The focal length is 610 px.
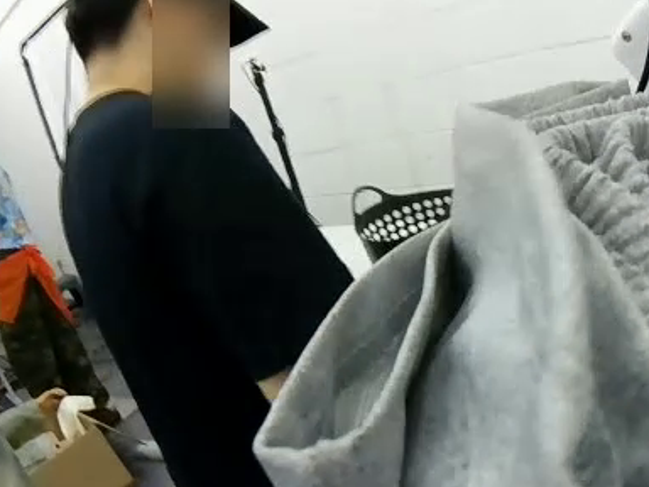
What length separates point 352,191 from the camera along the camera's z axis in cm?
226.8

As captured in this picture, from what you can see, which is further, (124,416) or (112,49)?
(124,416)

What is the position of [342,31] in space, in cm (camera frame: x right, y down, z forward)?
(5.9, -71.5, 197.9)

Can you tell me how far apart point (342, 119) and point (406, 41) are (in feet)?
1.342

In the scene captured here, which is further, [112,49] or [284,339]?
[112,49]

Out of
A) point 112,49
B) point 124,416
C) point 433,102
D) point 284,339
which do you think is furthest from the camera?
point 124,416

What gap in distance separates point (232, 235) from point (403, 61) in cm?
152.9

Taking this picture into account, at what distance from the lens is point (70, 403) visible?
2.450 meters

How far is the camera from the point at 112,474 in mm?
2248

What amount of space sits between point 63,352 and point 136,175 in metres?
2.888

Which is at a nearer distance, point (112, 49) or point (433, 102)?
point (112, 49)

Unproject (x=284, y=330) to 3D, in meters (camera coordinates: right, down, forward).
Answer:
(-0.034, 0.073, 0.512)

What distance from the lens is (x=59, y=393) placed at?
260.3cm

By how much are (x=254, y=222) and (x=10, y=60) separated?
373.8cm

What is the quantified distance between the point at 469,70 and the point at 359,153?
0.547m

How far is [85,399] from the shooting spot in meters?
2.524

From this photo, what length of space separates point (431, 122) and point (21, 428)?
2.061m

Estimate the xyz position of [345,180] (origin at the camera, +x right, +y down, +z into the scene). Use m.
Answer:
(0.078, -0.236, 2.268)

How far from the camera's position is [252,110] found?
7.915ft

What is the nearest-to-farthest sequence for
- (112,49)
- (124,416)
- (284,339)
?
(284,339) → (112,49) → (124,416)

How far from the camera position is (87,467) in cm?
217.0

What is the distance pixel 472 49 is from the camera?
5.641 feet

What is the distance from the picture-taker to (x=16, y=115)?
12.251ft
